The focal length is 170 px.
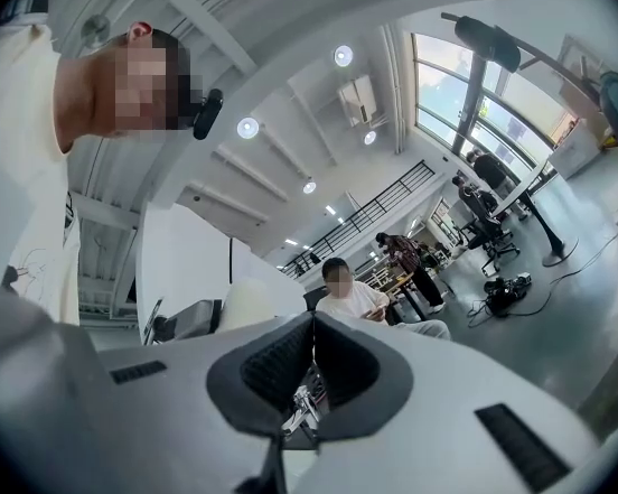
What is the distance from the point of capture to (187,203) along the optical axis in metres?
5.194

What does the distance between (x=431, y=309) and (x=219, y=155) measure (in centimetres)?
664.3

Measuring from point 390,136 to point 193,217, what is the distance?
7.356 metres

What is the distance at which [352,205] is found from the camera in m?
6.873

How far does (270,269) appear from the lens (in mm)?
4277

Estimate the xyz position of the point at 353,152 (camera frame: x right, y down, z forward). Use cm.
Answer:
(197.0, -417.4, 671.3)

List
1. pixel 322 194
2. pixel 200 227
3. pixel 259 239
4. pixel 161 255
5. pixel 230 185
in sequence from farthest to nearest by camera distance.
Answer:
pixel 259 239
pixel 322 194
pixel 230 185
pixel 200 227
pixel 161 255

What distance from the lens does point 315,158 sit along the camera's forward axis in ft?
21.020

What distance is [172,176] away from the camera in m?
1.182

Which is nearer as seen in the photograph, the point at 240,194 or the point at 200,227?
the point at 200,227

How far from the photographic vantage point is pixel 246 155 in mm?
5146

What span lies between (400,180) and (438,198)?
2093 millimetres

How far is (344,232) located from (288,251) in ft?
9.131

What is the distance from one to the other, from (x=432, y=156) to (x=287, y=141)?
5.380 m

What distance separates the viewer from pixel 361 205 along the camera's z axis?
6645 mm

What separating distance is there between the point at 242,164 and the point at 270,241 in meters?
3.825

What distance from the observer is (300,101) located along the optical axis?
4.040 metres

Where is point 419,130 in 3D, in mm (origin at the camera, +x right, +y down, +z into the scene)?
(4008, -4157, 4616)

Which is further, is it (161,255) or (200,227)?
(200,227)

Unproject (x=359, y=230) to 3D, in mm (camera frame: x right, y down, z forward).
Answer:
(2063, -666, 6641)

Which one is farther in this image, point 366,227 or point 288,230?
point 288,230

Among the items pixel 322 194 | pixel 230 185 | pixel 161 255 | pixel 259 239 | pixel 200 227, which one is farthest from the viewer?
pixel 259 239

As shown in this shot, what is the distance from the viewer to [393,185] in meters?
6.057
